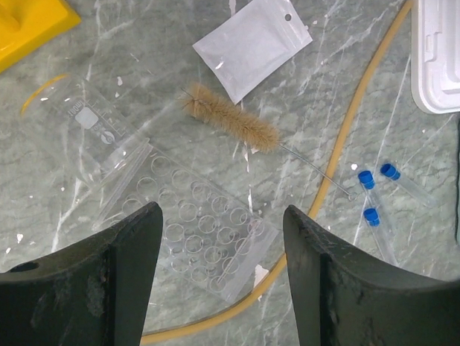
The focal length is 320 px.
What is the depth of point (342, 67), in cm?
31.2
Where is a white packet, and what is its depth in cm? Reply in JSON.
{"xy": [263, 35], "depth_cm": 27.5}
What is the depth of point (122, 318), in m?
0.097
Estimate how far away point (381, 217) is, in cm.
35.1
